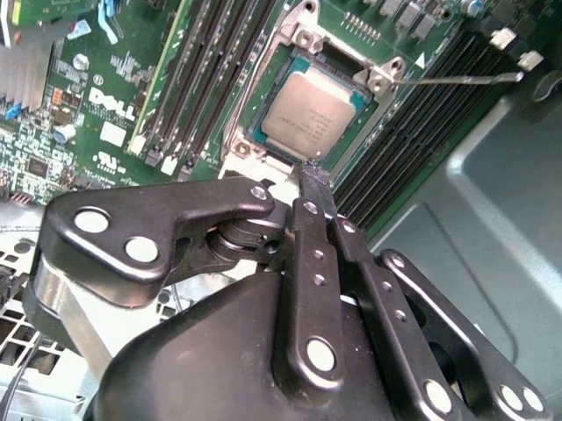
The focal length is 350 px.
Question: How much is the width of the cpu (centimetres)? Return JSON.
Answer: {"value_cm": 4.4}

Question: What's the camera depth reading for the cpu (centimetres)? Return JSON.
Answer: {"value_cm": 19.3}

